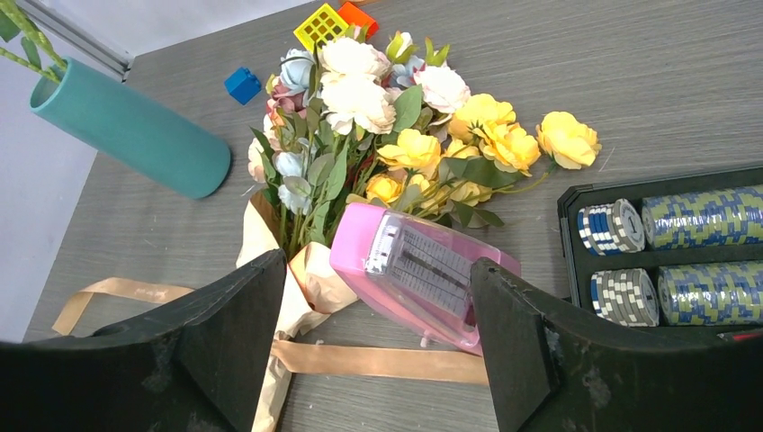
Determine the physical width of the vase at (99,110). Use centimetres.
8.3 cm
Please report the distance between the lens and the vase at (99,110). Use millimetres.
419 mm
